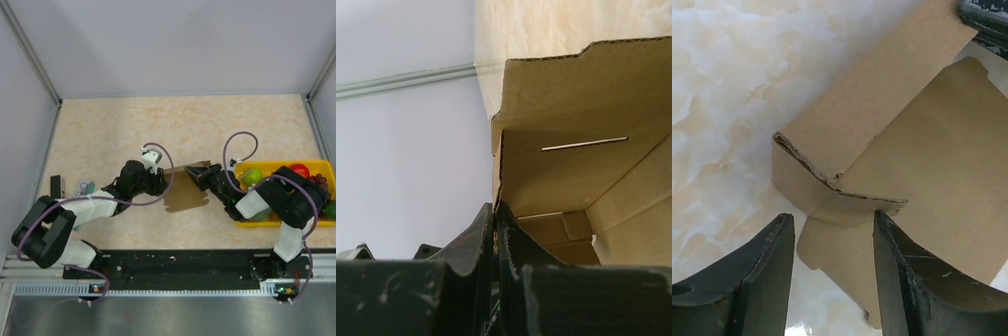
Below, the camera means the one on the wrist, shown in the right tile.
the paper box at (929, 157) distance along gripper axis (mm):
68
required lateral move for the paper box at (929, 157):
right
